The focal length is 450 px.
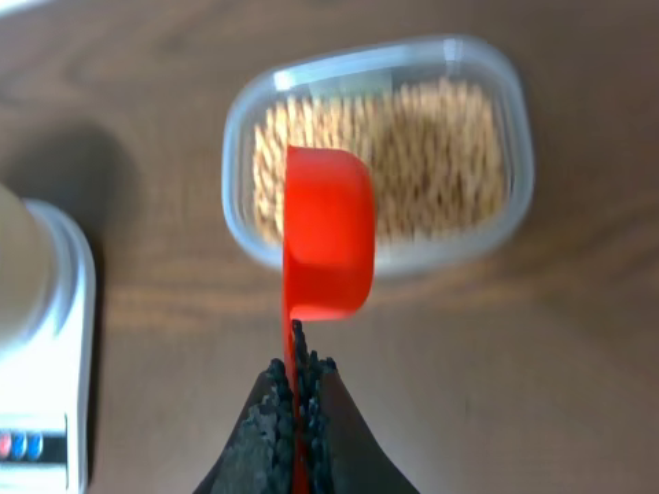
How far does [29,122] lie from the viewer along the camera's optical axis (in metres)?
0.39

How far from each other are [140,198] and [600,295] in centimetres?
32.1

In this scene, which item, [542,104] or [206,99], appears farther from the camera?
[206,99]

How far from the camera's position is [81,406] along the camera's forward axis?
29.5 cm

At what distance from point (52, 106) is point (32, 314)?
0.22 m

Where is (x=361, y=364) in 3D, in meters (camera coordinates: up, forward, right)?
(-0.073, 0.282, 0.019)

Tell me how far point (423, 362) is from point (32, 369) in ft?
0.89

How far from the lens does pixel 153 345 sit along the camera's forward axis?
1.023ft

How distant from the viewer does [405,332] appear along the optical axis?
0.28 metres

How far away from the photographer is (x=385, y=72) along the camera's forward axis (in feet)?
0.84

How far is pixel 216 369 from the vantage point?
29.9cm

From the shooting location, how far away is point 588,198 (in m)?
0.28

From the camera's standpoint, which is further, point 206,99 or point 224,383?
point 206,99

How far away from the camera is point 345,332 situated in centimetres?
28.9

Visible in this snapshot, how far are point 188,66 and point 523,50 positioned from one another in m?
0.26

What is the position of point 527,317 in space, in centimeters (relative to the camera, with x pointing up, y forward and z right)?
(-4.1, 27.1, 11.5)

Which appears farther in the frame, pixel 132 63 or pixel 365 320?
pixel 132 63

